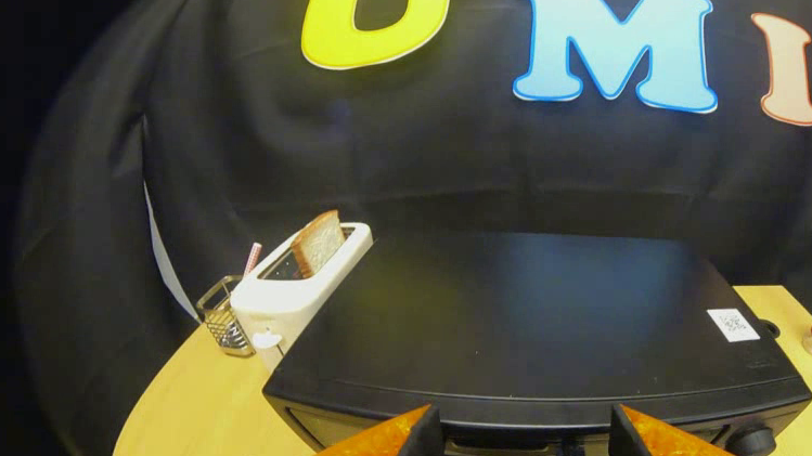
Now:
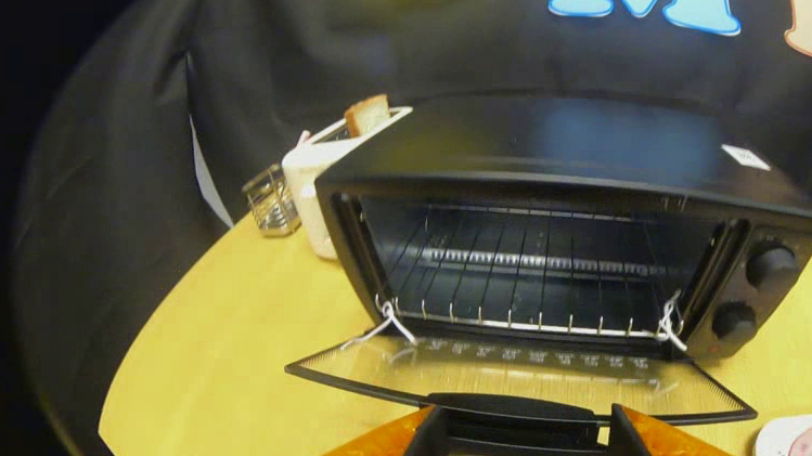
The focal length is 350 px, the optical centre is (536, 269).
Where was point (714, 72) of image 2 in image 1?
[687, 157]
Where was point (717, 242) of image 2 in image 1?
hidden
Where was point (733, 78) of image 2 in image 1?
[706, 162]
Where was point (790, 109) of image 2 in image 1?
[767, 186]
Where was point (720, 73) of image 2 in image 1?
[693, 158]
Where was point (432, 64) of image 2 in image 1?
[387, 161]
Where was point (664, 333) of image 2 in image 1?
out of view
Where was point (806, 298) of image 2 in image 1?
hidden
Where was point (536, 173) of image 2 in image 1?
[501, 416]
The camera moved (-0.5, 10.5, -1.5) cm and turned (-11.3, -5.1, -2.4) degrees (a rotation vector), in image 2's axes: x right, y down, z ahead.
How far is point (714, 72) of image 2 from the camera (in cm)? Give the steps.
Same point in image 1: (687, 157)
Lens distortion: too large to triangulate
Estimated depth ~ 47.8 cm
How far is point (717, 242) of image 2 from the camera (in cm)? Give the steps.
Same point in image 1: hidden, so can't triangulate
Estimated depth ~ 19.7 cm
